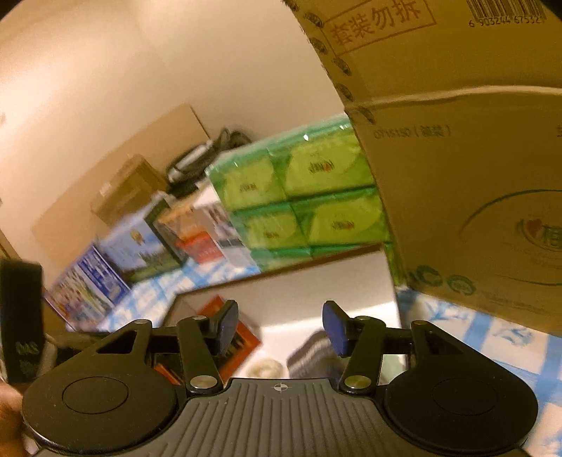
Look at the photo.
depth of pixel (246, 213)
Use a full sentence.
Pixel (246, 213) appears at a camera distance of 428 mm.

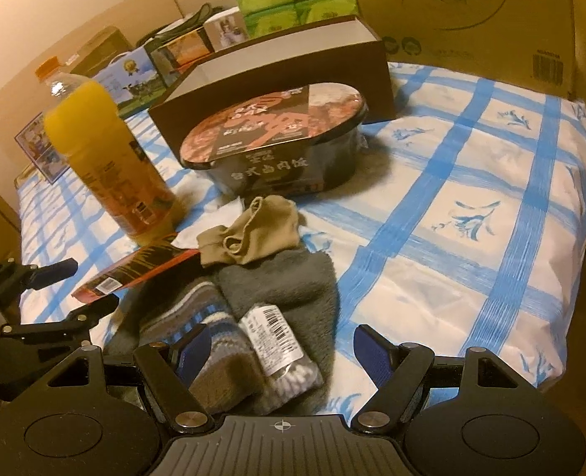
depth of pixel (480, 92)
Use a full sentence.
Pixel (480, 92) appears at a camera distance of 380 mm.

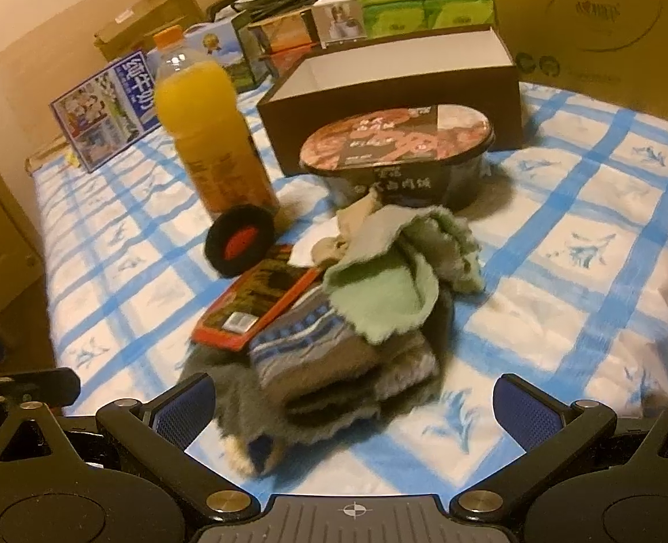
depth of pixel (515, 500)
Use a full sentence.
Pixel (515, 500) appears at a camera distance of 55 mm.

